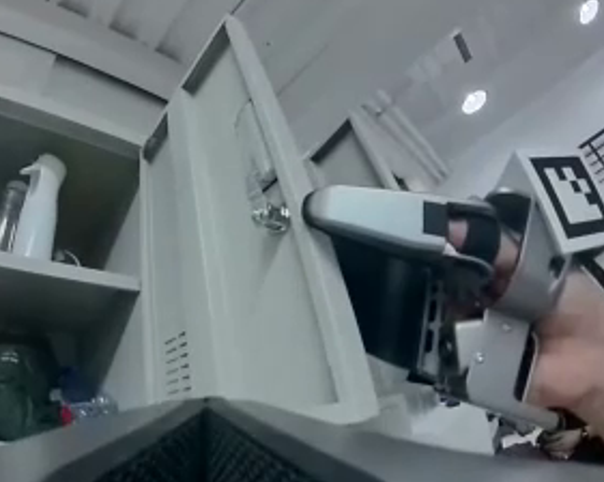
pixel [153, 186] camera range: 17 inches
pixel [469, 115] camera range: 213 inches
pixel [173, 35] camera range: 48 inches
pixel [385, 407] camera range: 25 inches
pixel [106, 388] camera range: 16 inches
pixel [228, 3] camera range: 47 inches
